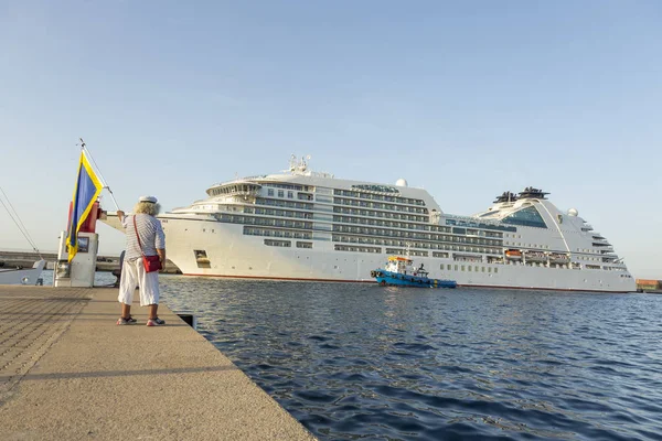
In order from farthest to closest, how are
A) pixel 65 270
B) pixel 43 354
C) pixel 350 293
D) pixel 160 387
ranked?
pixel 350 293, pixel 65 270, pixel 43 354, pixel 160 387

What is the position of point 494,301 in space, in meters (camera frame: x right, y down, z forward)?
(13.90, 6.88, 35.94)

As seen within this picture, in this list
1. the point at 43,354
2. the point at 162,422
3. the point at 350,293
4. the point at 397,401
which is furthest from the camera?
the point at 350,293

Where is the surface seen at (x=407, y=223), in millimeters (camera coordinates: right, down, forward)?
(11209, 403, 61938)

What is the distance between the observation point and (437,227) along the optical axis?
63469 millimetres

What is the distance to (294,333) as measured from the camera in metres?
13.1

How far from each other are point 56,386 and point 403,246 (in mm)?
58707

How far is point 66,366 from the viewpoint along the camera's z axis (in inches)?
155

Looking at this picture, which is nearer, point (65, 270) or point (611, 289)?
point (65, 270)

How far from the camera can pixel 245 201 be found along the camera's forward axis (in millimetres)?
52406

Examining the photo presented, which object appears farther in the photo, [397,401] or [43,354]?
[397,401]

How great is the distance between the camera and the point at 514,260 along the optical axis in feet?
217

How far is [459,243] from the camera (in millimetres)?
64375

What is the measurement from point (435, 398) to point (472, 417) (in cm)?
89

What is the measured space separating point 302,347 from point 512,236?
6397 centimetres

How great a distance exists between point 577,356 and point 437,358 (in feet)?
16.3

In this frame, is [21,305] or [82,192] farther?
[82,192]

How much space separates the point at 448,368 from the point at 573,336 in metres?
10.1

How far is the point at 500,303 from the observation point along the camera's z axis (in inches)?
1320

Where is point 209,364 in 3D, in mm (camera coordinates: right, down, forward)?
(-1243, 1468, 4320)

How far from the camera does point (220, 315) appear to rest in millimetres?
16547

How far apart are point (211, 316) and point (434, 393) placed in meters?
10.7

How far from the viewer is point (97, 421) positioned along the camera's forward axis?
2.65m
